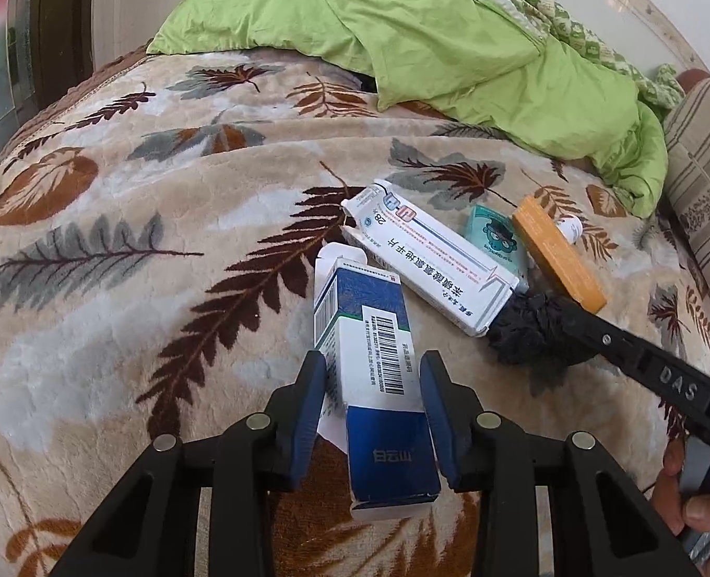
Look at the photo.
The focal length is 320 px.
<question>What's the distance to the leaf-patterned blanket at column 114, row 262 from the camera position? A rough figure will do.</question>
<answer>I'd estimate 16 cm.</answer>
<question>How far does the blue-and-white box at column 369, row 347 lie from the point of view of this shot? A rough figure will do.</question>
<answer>12 cm or so.</answer>
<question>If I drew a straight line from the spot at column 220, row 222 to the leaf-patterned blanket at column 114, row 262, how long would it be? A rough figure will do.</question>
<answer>My estimate is 8 cm.</answer>
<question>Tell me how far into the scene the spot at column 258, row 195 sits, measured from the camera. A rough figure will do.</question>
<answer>The camera is 22 cm from the spot at column 258, row 195.</answer>
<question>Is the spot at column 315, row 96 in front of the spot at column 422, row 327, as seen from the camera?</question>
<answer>No</answer>
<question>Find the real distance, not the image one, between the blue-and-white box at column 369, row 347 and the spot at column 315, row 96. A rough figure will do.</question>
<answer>My estimate is 36 cm.</answer>
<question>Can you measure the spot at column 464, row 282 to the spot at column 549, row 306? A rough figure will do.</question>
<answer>That's roughly 6 cm.</answer>
